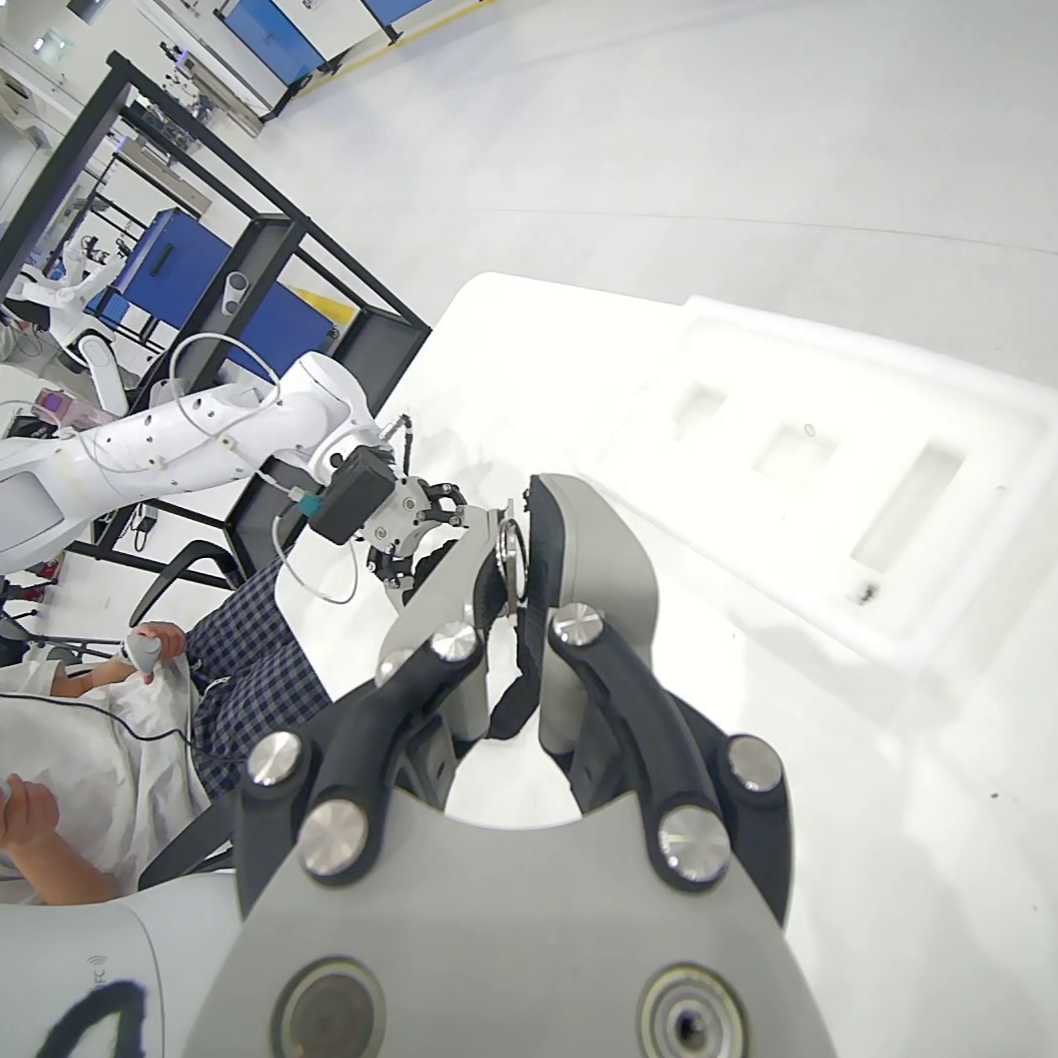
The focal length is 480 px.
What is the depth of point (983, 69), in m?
1.002
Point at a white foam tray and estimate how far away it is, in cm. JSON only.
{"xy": [865, 479], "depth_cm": 33.3}
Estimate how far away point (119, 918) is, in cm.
34.6
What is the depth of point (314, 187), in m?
3.306
